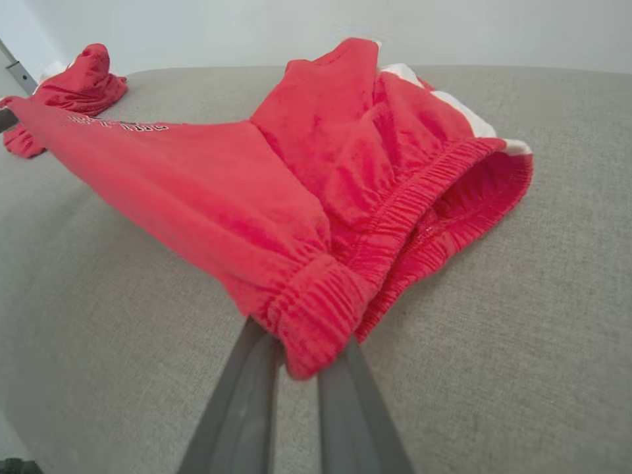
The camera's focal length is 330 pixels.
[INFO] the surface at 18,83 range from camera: 99.1 cm.
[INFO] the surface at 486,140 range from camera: 17.5 cm.
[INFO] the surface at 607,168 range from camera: 20.2 cm.
